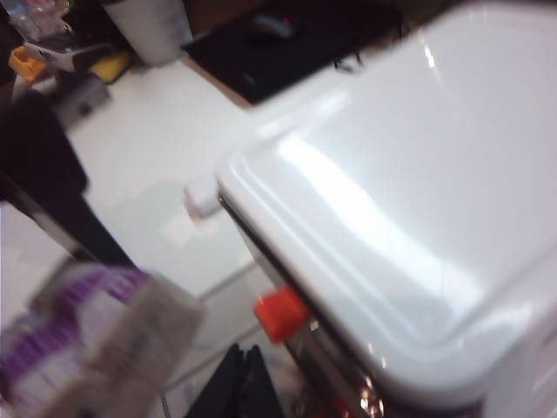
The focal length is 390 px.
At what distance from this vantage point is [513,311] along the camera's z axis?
97 millimetres

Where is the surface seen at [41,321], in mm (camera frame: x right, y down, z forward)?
(-81, 38, 133)

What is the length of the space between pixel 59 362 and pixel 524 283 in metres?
0.127

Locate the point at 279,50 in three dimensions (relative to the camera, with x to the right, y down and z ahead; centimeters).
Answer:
(-0.6, -25.0, 63.0)

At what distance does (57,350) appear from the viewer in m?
0.116

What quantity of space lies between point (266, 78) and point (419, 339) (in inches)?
20.58

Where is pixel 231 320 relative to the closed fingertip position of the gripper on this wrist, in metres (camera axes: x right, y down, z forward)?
(-0.032, 0.053, 0.219)

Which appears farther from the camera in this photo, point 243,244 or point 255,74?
point 255,74

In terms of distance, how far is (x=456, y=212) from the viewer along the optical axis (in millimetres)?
123

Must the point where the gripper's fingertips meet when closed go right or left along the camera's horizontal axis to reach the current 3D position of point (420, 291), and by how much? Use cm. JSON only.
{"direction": "right", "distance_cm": 4.6}

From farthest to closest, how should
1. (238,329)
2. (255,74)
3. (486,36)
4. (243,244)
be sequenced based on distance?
(255,74)
(243,244)
(238,329)
(486,36)

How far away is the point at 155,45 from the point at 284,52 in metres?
0.333

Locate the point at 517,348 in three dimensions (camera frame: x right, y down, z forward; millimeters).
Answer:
(57, 34, 97)

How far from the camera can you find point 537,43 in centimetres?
17.3

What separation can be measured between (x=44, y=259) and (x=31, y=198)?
35.6 centimetres

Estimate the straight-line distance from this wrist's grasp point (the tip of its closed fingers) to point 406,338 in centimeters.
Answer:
4.0

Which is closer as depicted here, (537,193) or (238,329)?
(537,193)

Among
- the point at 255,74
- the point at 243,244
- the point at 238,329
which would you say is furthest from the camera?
the point at 255,74

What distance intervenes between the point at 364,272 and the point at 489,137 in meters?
0.071

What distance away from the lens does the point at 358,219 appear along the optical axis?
0.435ft

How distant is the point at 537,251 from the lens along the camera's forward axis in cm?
10.5

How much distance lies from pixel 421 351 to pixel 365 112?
112mm

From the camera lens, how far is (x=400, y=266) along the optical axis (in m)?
0.115

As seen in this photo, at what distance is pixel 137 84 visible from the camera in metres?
0.790

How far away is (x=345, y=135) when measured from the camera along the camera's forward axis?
170 mm

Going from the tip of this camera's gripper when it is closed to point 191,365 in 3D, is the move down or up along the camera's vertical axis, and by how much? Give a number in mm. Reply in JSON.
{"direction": "down", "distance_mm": 81}

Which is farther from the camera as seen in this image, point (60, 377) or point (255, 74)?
point (255, 74)
